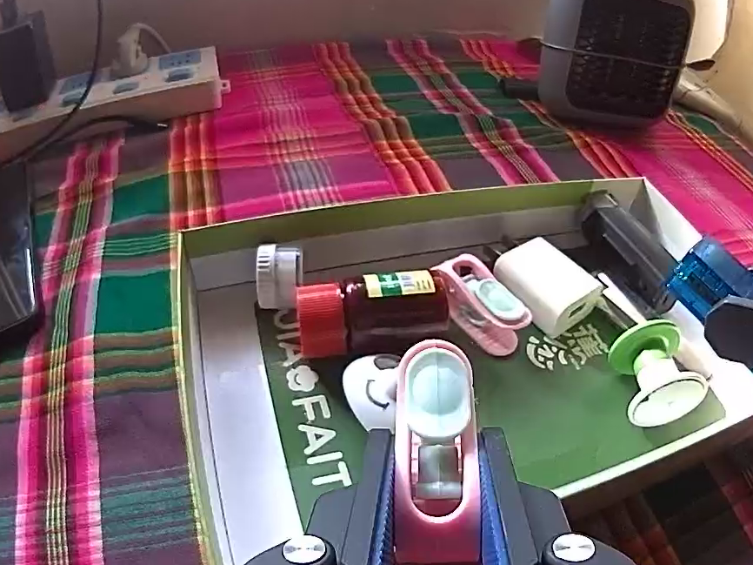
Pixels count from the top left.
<question>Which direction, right or left, should a viewer glance to move from the pink clip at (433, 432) over to the white power strip in this picture? Format: JSON</question>
<answer>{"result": "left"}</answer>
<question>Suppose the image were accidentally flipped top-to-bottom. On which side of centre would the white power strip then be, left or right? Format: JSON</question>
<answer>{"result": "left"}</answer>
<question>Sorting items by how far they are from the camera, farthest first, does the pink clip come after the red-capped bottle at (366, 314)? Format: JSON</question>
<answer>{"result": "yes"}</answer>
